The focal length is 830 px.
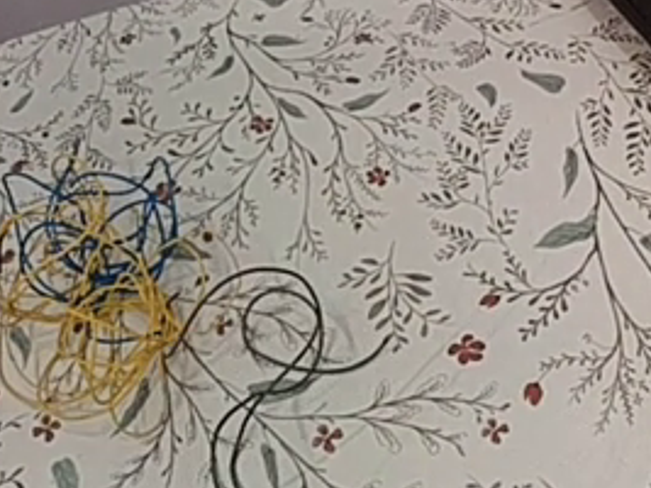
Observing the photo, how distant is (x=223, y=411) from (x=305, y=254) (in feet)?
0.331

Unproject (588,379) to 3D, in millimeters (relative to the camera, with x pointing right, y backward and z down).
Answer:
(123, -372, 63)

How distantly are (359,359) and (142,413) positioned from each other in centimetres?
10.8

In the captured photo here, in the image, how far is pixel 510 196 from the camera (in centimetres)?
45.4

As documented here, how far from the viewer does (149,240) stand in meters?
0.467

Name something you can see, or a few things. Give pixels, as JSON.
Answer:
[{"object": "black wire", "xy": [281, 347]}]

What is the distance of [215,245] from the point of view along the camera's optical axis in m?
0.459

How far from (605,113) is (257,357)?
260 mm

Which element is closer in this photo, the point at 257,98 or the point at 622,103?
the point at 622,103

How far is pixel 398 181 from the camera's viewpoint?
1.551ft

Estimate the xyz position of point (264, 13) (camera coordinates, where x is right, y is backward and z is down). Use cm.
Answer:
(-4.5, -60.9, -17.3)

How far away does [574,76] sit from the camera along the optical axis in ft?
1.689

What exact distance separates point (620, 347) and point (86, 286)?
284mm

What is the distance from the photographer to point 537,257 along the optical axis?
1.389ft

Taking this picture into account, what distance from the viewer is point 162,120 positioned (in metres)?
0.537

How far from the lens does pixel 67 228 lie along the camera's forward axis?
1.585 ft

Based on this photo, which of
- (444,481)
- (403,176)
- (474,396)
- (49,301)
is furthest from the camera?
(403,176)

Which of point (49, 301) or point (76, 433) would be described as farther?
point (49, 301)
